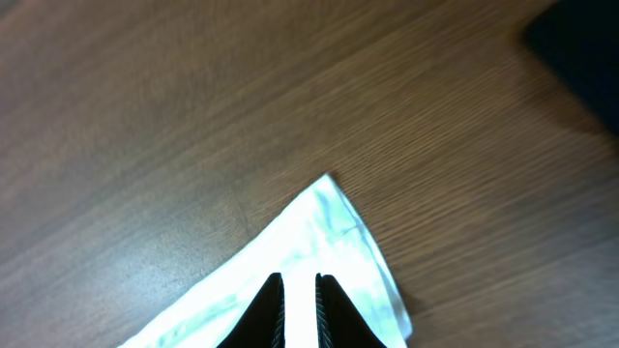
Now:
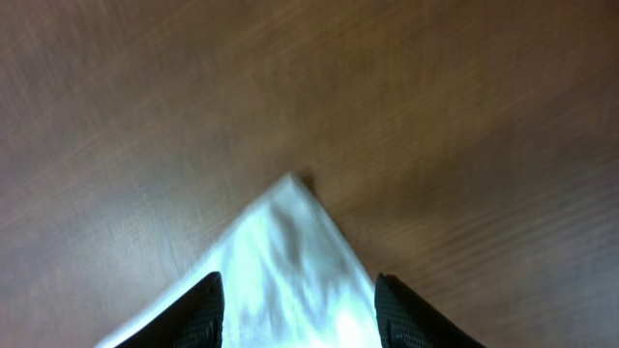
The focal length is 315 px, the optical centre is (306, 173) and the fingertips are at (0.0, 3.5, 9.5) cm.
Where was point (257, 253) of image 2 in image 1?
[305, 219]
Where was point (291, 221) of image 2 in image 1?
[327, 200]
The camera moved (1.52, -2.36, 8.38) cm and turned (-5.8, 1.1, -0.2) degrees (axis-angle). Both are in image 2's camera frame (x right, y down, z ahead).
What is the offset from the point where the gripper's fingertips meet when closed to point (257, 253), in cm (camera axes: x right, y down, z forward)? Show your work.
Same point in image 1: (305, 219)
Lens distortion: small
Without the rotation = (305, 219) rotated by (5.8, -1.1, 0.2) degrees = (299, 187)
Disparity in y = 187 - 253 = -66 px
Pixels from centre = 187 - 173 = 14 px
Depth = (focal length · move down - pixels from centre · move ahead) / disparity = (315 · (-2.36) - 14 · 8.38) / (-66) = (-743.4 - 117.32) / (-66) = -860.72 / (-66) = 13.0 cm
Right of the camera = (x - centre x) · depth / focal length = (257 - 306) · 13.0 / 315 = -2.0 cm
Down from the camera = (y - centre y) · depth / focal length = (253 - 173) · 13.0 / 315 = 3.3 cm
Offset = (right, down, depth) - fingertips = (-2.0, 3.3, 13.0) - (0.0, 3.5, 9.5) = (-2.0, -0.2, 3.5) cm
Is that point where the fingertips would close? no
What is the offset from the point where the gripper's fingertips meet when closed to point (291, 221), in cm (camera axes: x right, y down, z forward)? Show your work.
Same point in image 1: (327, 200)
Lens distortion: small
Without the rotation = (327, 200) rotated by (5.8, -1.1, 0.2) degrees = (321, 168)
Disparity in y = 168 - 221 = -53 px
Pixels from centre = 168 - 173 = -5 px
Depth = (focal length · move down - pixels from centre · move ahead) / disparity = (315 · (-2.36) - (-5) · 8.38) / (-53) = (-743.4 - (-41.9)) / (-53) = -701.5 / (-53) = 13.2 cm
Right of the camera = (x - centre x) · depth / focal length = (291 - 306) · 13.2 / 315 = -0.6 cm
Down from the camera = (y - centre y) · depth / focal length = (221 - 173) · 13.2 / 315 = 2.0 cm
Offset = (right, down, depth) - fingertips = (-0.6, 2.0, 13.2) - (0.0, 3.5, 9.5) = (-0.6, -1.5, 3.7) cm
Is that point where the fingertips would close? no
